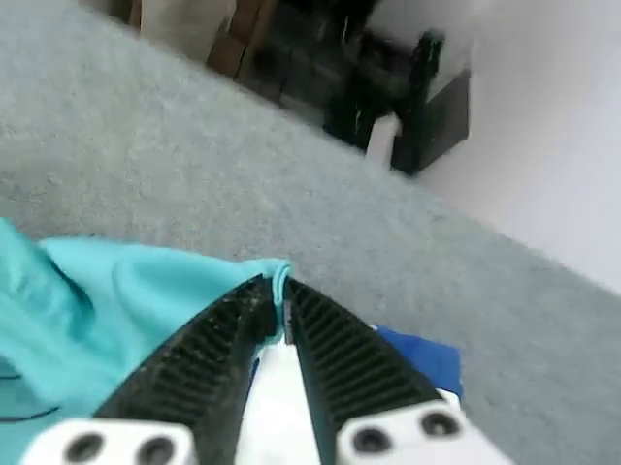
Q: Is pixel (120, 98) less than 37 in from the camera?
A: Yes.
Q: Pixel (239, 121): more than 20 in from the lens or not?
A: No.
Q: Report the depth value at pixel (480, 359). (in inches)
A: 16.7 in.
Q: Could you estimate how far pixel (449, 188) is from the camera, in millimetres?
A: 953 mm.
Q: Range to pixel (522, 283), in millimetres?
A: 479 mm.
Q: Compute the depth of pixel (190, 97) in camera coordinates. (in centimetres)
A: 40.3 cm.
